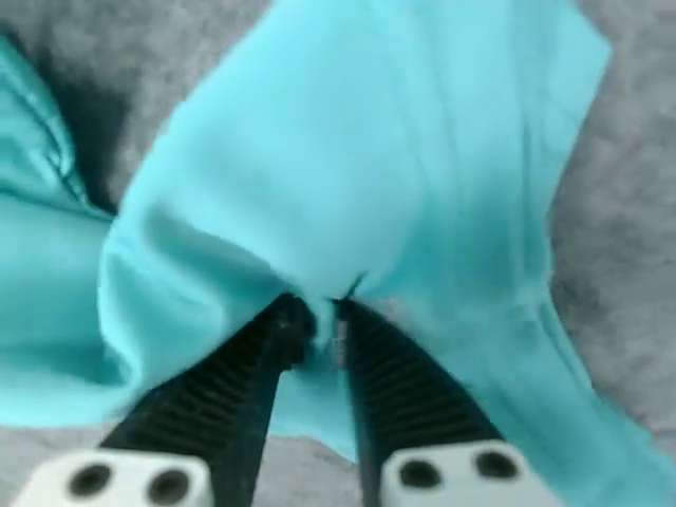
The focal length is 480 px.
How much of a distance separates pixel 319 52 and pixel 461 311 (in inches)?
2.69

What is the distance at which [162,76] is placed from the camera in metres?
0.096

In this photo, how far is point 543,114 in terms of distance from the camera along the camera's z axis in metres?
0.093

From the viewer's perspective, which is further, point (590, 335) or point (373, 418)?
point (590, 335)

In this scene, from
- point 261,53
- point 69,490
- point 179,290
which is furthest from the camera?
point 179,290

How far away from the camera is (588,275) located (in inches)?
4.26

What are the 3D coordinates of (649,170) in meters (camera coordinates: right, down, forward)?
(0.062, -0.015, 0.095)

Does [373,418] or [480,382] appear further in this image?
[480,382]

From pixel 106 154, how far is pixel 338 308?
6.4 centimetres

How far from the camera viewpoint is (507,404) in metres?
0.129

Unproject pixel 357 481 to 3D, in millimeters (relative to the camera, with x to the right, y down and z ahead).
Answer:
(8, 75, 154)

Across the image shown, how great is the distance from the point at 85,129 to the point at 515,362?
0.116 metres

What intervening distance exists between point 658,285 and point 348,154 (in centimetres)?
7.6

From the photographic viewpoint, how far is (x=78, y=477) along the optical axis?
2.88 inches

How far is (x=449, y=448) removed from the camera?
0.078 meters

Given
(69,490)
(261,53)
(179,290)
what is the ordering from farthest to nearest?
(179,290), (261,53), (69,490)

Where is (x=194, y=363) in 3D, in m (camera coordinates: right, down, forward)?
(-0.029, 0.025, 0.101)

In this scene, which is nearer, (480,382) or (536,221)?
(536,221)

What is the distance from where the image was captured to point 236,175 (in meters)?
0.104

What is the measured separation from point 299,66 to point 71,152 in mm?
53

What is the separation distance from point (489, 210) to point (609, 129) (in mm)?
27

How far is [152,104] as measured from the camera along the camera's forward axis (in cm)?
9.9

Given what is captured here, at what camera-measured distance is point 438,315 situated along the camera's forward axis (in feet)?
0.391
